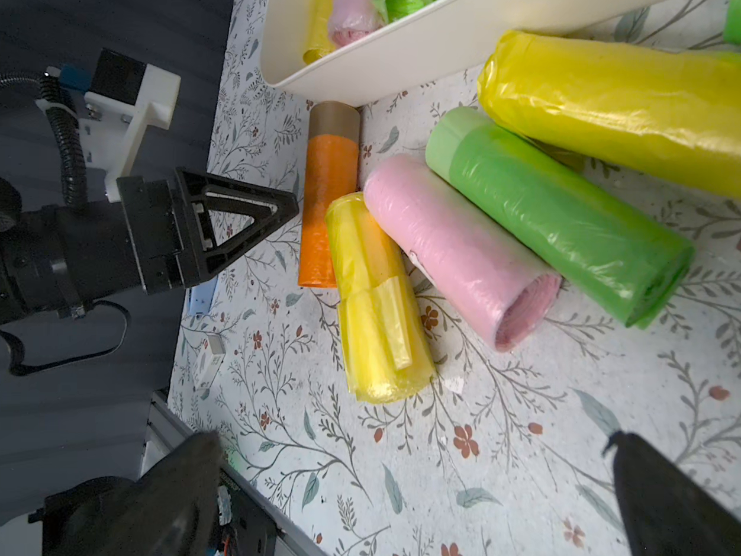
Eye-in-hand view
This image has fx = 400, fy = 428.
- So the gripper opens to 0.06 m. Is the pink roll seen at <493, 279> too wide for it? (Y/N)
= N
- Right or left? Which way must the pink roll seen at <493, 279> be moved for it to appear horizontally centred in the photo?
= left
